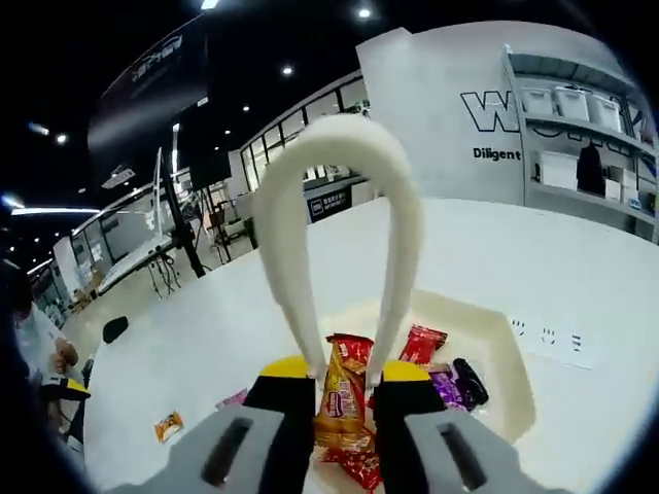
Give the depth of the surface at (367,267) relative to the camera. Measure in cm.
37 cm

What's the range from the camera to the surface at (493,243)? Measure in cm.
34 cm

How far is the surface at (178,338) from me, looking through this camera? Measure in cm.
26 cm

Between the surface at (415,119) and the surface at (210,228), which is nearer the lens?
the surface at (415,119)

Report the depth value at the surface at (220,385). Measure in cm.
18 cm

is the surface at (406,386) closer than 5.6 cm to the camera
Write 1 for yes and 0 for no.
0

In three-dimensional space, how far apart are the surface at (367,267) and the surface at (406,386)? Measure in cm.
30 cm

